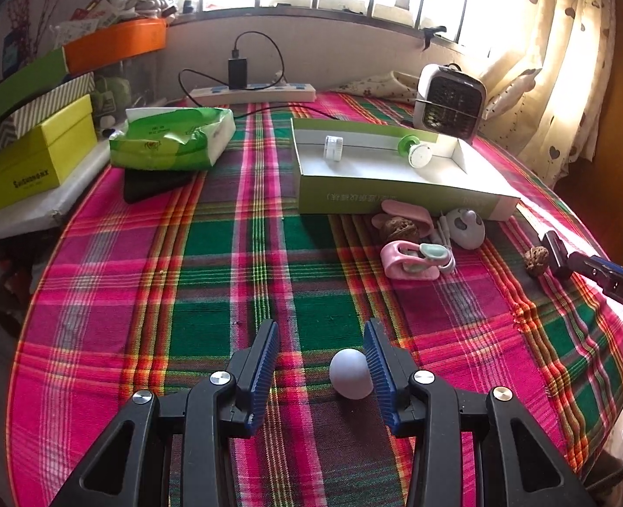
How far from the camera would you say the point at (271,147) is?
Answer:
30.5 centimeters
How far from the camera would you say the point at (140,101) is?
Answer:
43.9 centimeters
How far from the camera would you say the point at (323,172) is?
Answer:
26.7 centimeters
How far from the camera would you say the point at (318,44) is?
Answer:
51.2 centimeters
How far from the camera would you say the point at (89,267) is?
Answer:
16.2 centimeters
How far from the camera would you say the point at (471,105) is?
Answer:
33.7 centimeters
